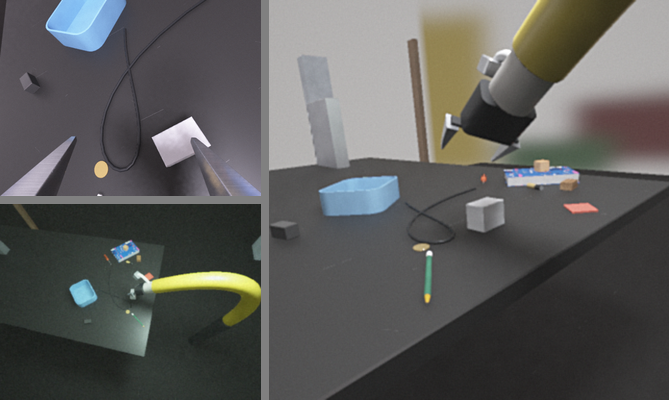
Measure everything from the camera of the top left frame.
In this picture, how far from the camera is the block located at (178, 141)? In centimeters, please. 18.5 cm, roughly.
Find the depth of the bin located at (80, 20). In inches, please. Estimated at 16.5 in.
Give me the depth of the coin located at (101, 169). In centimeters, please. It's about 24.9 cm away.
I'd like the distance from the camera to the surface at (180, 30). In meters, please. The camera is 0.300 m from the surface at (180, 30).
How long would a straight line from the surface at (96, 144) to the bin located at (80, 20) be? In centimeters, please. I'd say 33.8 cm.
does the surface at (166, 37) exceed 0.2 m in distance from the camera Yes.
